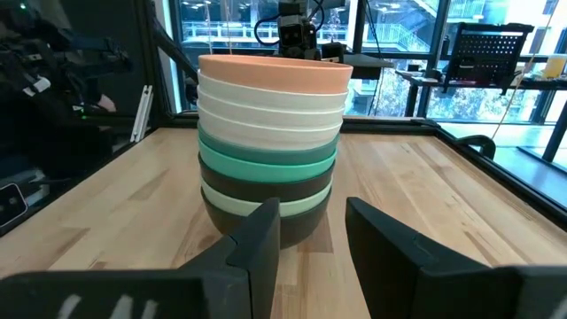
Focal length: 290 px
Q1. Depth-wise, how much farther is the point at (104, 66) than the point at (14, 227)?
A1. 467mm

Q2. Which is nearer to the camera, would you say: the point at (477, 120) or the point at (347, 141)?
A2. The point at (347, 141)

Q3. Depth estimate for the point at (371, 197), please.
A3. 466mm

Q4. Which of the point at (456, 105) and the point at (385, 151) is at the greater distance from the camera?
A4. The point at (456, 105)

Q5. What is the true 3D distance from the point at (347, 141) to the point at (104, 66)?
A5. 729mm

Q6. Any idea how far the point at (456, 105) is from the point at (477, 120)?
A6. 360mm

